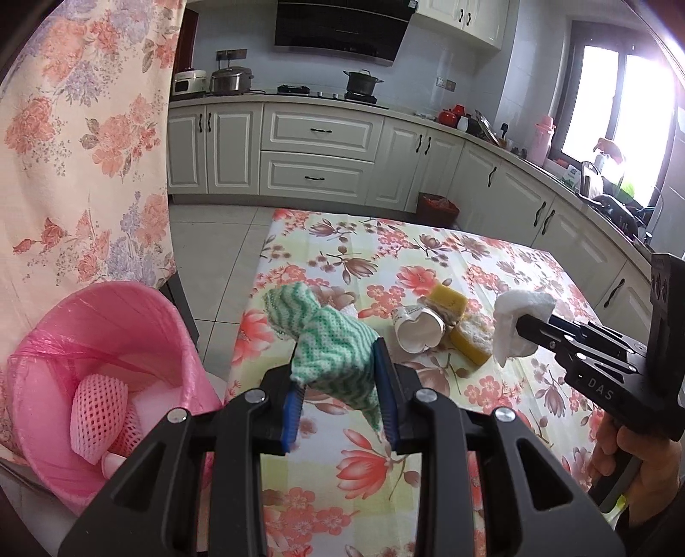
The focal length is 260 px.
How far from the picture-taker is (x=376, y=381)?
0.10 metres

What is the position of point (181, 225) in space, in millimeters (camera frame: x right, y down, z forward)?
(-1047, -373, 1484)

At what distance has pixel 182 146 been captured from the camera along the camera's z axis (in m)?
1.37

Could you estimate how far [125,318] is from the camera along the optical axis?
0.24 meters

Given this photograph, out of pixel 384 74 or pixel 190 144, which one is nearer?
pixel 190 144

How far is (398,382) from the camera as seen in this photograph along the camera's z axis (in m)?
0.09

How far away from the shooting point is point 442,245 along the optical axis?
0.52 metres

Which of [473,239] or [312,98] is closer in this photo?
[473,239]

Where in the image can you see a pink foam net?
[98, 411]

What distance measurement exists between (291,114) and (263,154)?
1.040ft

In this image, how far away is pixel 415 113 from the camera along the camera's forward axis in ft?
5.88

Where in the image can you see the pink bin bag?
(64, 342)

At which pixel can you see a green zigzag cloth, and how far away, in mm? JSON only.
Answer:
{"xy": [334, 342], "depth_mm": 103}

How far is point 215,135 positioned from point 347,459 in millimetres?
1796

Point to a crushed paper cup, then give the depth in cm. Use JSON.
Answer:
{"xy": [418, 334], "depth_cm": 28.4}

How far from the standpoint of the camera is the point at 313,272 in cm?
39.2

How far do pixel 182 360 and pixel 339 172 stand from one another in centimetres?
165.3

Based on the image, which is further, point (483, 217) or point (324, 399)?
point (483, 217)

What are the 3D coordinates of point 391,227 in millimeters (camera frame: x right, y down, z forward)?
(105, -115, 537)

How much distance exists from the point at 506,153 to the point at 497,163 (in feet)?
0.35

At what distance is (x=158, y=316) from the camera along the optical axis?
229mm
